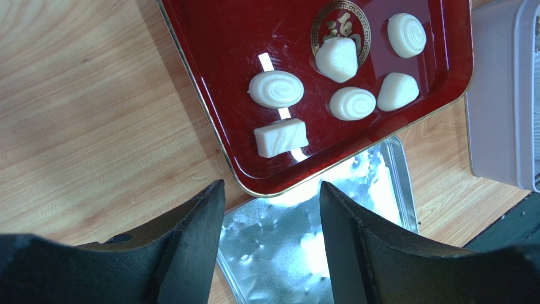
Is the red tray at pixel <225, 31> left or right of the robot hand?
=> Left
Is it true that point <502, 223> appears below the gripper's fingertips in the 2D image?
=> Yes
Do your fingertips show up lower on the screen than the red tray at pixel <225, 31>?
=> Yes
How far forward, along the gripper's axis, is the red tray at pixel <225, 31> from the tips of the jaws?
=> 95 millimetres
